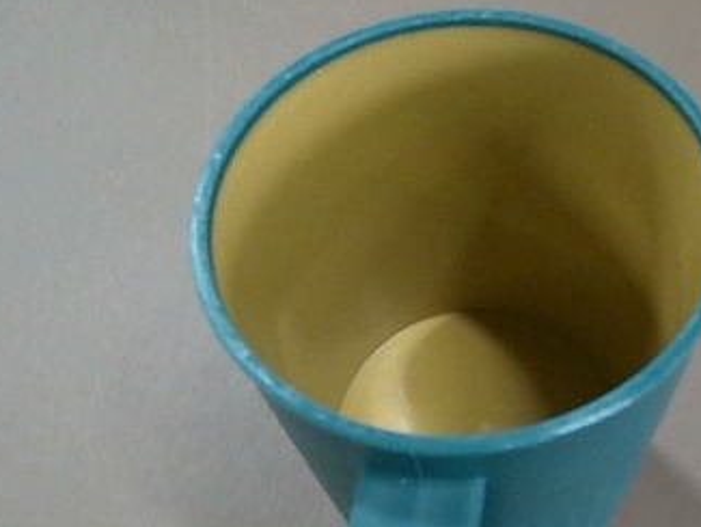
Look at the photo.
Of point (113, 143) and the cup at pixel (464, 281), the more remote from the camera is point (113, 143).
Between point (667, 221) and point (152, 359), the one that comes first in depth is point (667, 221).
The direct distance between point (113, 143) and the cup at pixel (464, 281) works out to 7.4 inches.
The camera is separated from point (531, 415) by 7.8 inches.
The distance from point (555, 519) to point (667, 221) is 2.2 inches.
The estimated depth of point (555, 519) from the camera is 5.2 inches.
